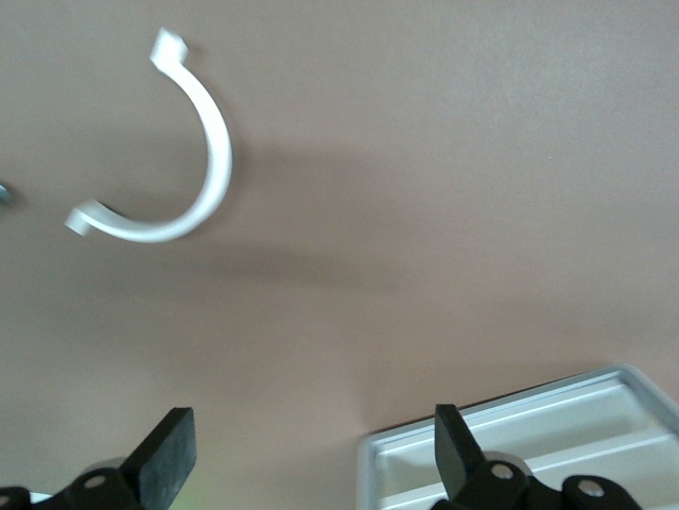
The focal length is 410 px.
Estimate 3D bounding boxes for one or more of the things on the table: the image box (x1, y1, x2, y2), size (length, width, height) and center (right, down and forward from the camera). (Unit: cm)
1. white curved plastic handle: [66, 29, 232, 243], [19.0, 10.8, 2.3], [-14.9, -7.6, 35.7] cm

